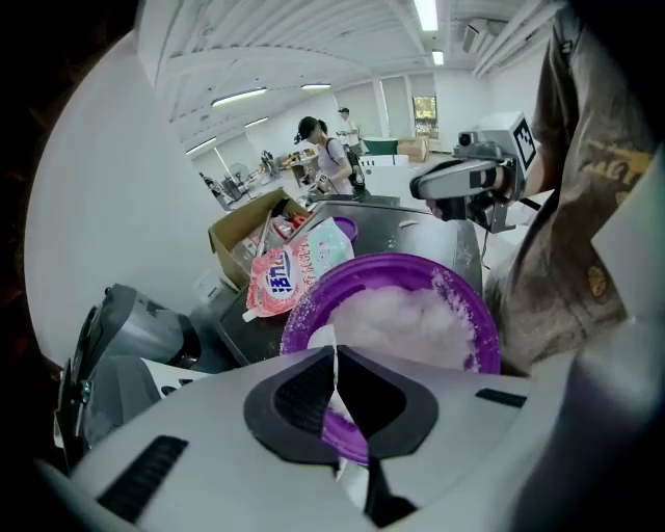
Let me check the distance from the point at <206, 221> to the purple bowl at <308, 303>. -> 127.2 cm
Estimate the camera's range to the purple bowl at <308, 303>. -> 14.6 cm
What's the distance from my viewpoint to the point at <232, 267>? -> 70.6 cm
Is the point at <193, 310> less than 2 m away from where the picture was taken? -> Yes
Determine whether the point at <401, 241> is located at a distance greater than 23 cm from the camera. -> Yes
